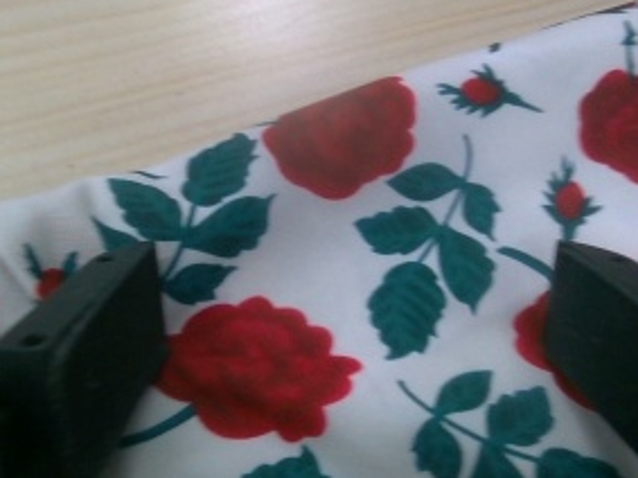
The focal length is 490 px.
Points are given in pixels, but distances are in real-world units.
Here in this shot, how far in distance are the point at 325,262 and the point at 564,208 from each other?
0.186 feet

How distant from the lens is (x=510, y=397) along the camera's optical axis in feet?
0.307

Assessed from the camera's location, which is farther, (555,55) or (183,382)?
(555,55)

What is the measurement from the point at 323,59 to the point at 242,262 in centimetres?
7.9

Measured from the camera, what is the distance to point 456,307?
10.3 cm

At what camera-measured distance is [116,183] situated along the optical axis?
9.6cm

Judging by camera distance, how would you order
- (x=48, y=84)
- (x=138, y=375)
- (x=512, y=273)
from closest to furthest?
(x=138, y=375)
(x=512, y=273)
(x=48, y=84)

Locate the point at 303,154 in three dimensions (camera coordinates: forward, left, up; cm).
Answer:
(10.9, 0.4, 1.9)

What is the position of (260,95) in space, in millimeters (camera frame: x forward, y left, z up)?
(140, 17, 41)

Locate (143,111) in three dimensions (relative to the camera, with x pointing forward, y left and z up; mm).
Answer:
(136, 49, 36)

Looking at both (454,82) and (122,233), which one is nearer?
(122,233)

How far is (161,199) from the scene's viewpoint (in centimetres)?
9.8

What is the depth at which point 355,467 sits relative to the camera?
0.087 meters

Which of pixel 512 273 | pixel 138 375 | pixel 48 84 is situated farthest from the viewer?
pixel 48 84

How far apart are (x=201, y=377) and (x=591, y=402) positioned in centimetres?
6.9

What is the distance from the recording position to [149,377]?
0.077 metres

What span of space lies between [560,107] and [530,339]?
0.185ft

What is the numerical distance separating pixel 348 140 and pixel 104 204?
0.176 feet

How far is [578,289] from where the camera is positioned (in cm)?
8.1

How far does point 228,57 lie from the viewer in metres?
0.148

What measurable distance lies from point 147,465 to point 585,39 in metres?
0.133

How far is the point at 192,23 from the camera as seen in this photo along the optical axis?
0.508 feet

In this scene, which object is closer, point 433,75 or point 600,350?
point 600,350
